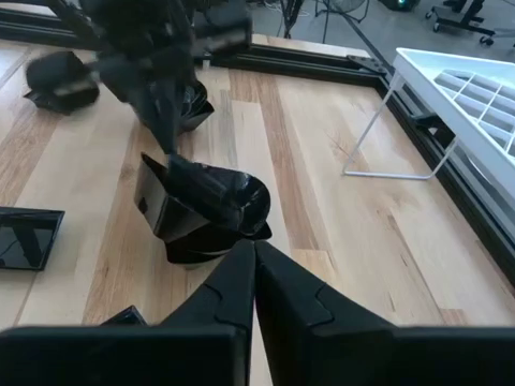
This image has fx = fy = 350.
**By how much should the gripper move forward to bring its tips level with the small square plate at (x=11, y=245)? Reply in plain English.**
Looks like 15.4 cm.

**How far must I translate sideways so my jaws align with the small square plate? Reply in plain English.**
Something like 18.4 cm to the left.

